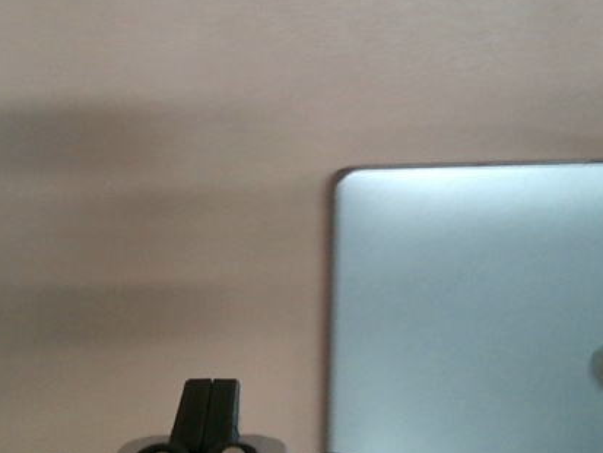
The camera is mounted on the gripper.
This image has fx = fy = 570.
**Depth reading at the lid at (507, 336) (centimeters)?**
31.5 centimeters

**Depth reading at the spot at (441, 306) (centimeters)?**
30.2 centimeters

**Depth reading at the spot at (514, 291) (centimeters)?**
30.7 centimeters

